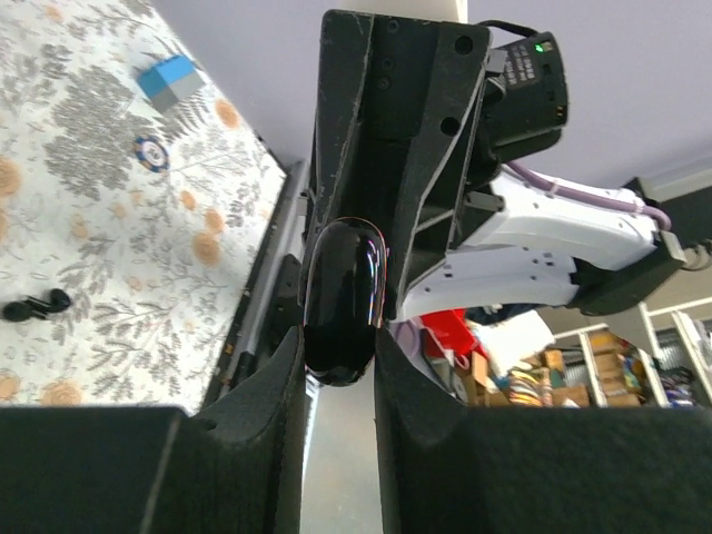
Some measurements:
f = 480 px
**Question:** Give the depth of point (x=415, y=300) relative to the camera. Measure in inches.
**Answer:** About 19.6 in.

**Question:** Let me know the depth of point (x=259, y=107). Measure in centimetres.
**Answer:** 71.4 cm or so.

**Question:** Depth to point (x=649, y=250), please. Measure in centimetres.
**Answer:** Depth: 42.4 cm.

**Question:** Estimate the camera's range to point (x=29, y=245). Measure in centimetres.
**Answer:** Maybe 35.0 cm.

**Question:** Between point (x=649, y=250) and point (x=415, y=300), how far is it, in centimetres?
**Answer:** It comes to 21.8 cm.

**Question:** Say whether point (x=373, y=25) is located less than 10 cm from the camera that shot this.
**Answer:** No

